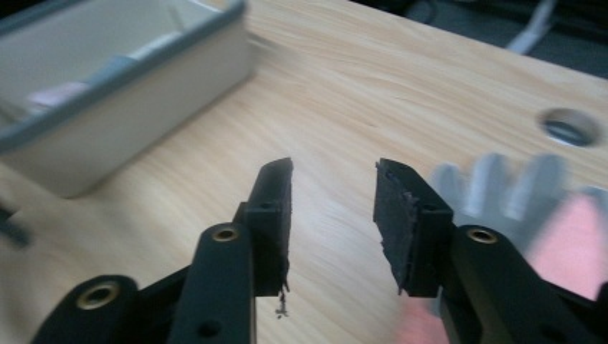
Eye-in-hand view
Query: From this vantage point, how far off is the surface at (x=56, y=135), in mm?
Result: 237 mm
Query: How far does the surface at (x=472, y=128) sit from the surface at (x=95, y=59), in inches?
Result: 17.5 in
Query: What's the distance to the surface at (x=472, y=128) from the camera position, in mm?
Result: 291 mm
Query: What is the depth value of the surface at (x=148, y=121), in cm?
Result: 29.3 cm
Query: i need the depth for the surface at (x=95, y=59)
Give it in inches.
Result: 15.4 in
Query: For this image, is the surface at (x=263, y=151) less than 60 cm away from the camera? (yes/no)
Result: yes
